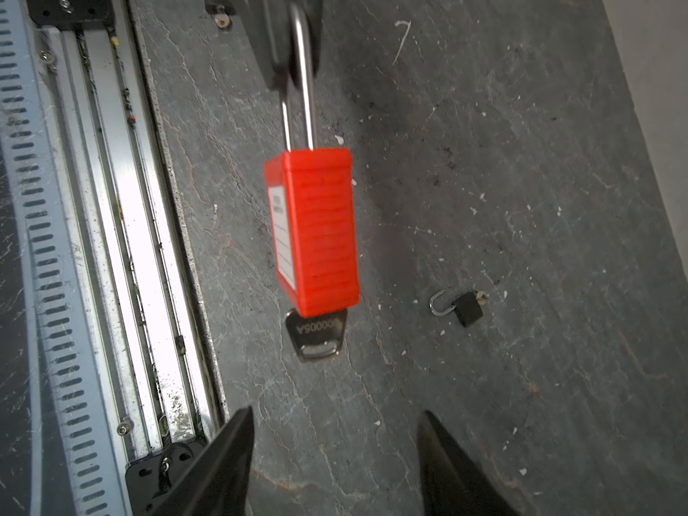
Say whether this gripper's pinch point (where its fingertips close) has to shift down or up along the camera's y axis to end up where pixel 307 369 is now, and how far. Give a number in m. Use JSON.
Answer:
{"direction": "down", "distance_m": 0.065}

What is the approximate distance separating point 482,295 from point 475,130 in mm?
213

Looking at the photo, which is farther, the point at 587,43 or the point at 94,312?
the point at 587,43

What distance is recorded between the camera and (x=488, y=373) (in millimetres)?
376

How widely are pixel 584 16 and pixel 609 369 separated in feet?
1.693

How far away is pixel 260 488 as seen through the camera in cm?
29.5

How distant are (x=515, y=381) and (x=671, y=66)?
0.505 m

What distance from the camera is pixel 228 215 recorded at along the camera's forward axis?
314 mm

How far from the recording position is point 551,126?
0.441 metres

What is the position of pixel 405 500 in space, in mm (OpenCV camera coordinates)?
(69, 259, 333)

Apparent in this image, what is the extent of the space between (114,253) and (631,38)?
0.791 meters

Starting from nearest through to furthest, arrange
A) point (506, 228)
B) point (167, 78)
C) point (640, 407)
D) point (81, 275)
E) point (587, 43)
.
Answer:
point (81, 275) → point (167, 78) → point (506, 228) → point (640, 407) → point (587, 43)

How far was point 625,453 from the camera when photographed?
41.8 cm

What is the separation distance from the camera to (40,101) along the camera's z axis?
10.90 inches

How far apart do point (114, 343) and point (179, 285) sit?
0.076m

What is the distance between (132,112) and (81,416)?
0.288 metres

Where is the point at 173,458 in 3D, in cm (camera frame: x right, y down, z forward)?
(-16.2, 17.8, 27.0)

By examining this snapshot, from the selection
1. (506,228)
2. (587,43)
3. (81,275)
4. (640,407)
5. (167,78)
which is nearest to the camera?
(81,275)

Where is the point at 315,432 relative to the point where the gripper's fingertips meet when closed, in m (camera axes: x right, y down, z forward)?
(-0.027, 0.127, 0.221)

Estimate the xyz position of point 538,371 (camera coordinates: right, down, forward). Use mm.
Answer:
(258, 142, 395)

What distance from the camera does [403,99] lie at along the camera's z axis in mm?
383

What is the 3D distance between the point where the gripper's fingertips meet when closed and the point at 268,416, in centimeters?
24.7

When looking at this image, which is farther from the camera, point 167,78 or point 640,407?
point 640,407

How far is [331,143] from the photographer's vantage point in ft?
1.155

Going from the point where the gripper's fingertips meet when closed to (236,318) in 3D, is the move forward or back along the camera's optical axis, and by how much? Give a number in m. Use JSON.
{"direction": "forward", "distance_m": 0.212}

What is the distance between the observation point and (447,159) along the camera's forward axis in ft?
1.283
